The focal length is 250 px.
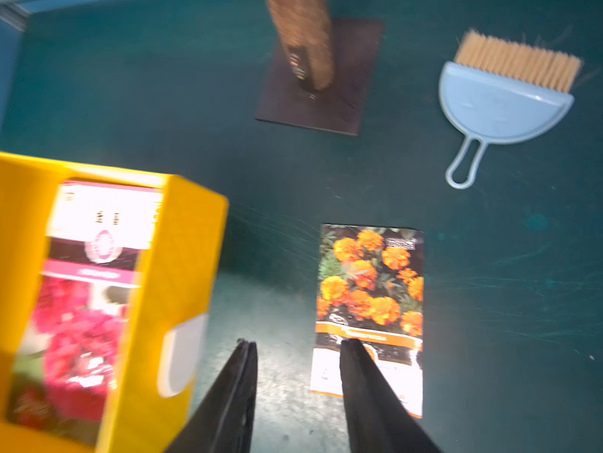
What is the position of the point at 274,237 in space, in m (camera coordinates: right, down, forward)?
(-0.034, 0.012, 0.324)

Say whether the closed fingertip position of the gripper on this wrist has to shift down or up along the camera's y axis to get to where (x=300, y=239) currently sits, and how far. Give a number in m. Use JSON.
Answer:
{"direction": "up", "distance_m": 0.034}

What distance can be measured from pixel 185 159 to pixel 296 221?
195mm

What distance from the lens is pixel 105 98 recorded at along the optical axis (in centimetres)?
42.3

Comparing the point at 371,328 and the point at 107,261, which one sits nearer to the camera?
the point at 107,261

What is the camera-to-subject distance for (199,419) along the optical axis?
2.52 inches

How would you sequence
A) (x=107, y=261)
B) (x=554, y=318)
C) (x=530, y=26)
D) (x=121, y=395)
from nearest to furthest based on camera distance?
(x=121, y=395)
(x=107, y=261)
(x=554, y=318)
(x=530, y=26)

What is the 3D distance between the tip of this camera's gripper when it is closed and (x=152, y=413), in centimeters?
10.5

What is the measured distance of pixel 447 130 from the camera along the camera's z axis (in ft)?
0.95

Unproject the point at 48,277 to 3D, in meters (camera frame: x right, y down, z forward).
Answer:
(-0.200, 0.037, 0.193)

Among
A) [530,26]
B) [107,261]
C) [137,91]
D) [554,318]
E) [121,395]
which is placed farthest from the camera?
[137,91]

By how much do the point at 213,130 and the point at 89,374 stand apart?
0.30 metres

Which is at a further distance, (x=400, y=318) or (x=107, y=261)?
(x=400, y=318)

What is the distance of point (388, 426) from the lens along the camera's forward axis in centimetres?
6.3

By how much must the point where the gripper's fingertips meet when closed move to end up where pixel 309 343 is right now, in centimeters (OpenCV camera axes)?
(0.7, 7.9, 20.4)

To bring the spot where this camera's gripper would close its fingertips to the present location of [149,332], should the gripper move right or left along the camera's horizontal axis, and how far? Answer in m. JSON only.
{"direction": "left", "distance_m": 0.079}

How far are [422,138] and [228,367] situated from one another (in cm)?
30.0

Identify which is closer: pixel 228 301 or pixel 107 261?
pixel 107 261

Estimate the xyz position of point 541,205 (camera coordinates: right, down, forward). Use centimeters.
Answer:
(23.9, -2.0, 26.1)

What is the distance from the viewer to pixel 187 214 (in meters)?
0.14

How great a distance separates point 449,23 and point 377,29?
82 mm

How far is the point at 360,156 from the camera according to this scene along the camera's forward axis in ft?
1.01

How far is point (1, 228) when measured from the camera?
0.17 metres

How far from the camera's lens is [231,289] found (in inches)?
13.01

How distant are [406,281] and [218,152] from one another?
290mm

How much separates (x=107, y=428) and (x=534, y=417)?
1.110 ft

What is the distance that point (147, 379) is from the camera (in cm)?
13.1
